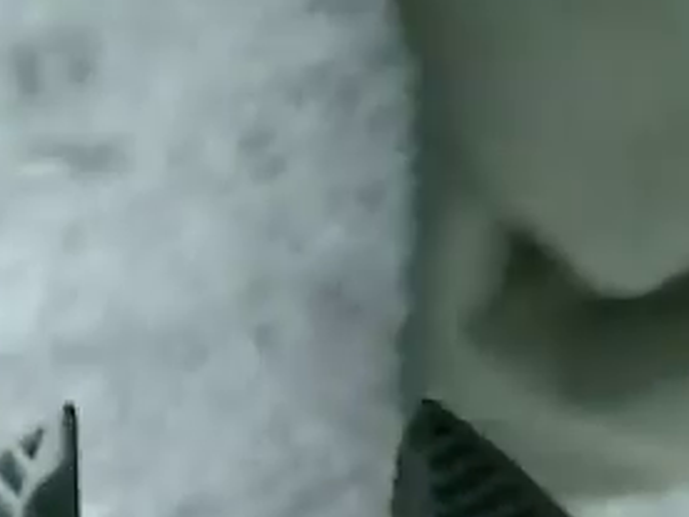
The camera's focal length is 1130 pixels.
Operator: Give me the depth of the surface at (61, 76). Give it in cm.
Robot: 17.1cm.
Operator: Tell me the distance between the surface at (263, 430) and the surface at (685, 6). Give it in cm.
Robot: 9.9cm.
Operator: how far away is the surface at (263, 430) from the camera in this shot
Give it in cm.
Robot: 20.9cm.
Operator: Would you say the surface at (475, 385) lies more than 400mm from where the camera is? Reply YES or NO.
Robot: NO.
